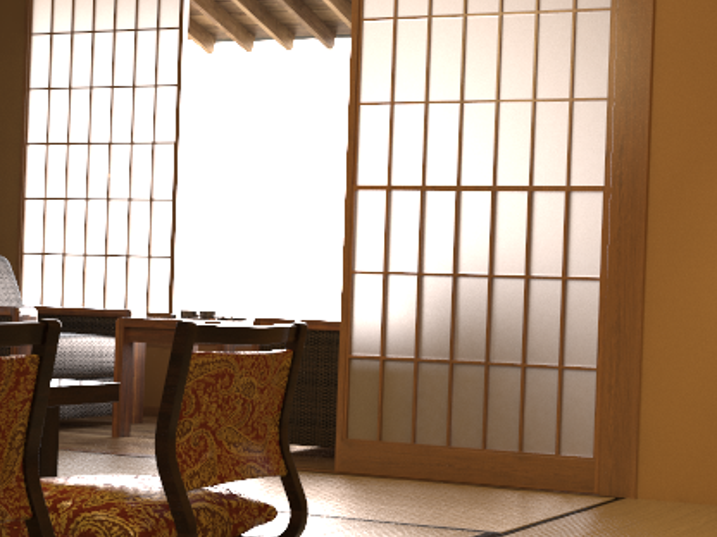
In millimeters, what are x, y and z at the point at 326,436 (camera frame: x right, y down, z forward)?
(-117, 633, 5780)

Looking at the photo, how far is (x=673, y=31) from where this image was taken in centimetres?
483

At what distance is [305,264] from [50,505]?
1116 centimetres

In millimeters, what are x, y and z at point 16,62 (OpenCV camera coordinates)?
(-1775, -1075, 8307)

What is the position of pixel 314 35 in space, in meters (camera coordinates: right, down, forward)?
(-0.25, -1.39, 9.24)

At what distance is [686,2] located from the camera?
4807 millimetres

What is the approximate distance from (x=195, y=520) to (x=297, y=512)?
0.42 m

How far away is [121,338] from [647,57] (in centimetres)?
270

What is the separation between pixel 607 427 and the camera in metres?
4.87

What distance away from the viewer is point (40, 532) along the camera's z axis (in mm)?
2812

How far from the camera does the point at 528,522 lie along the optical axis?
422cm

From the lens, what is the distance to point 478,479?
5.11m

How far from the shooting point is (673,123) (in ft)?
15.8

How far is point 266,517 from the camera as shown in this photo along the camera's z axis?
3684 mm

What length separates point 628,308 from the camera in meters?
4.85

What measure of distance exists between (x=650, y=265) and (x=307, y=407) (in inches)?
62.7
